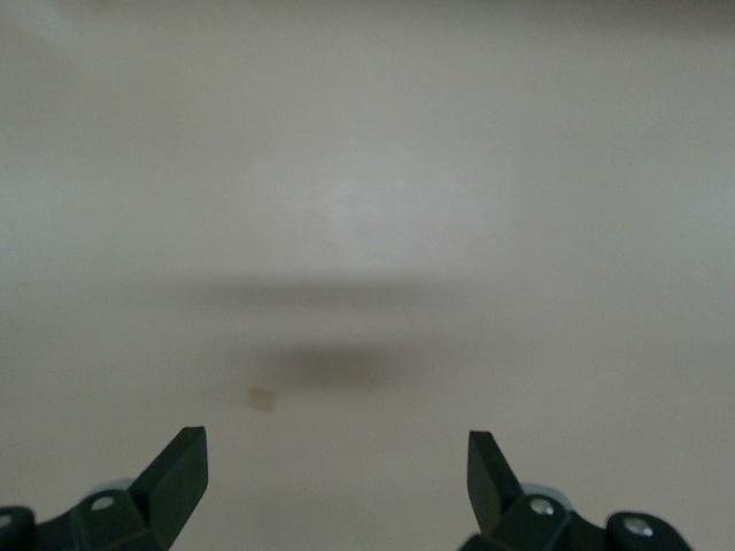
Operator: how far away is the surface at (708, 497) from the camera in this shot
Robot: approximately 50.1 centimetres
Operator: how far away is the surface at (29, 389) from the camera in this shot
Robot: approximately 46.9 centimetres
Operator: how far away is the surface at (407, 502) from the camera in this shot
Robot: approximately 49.4 centimetres
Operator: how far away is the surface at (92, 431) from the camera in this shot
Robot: approximately 47.6 centimetres
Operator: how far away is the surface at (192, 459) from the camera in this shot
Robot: approximately 13.8 centimetres
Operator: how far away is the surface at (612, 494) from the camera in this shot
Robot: approximately 49.8 centimetres
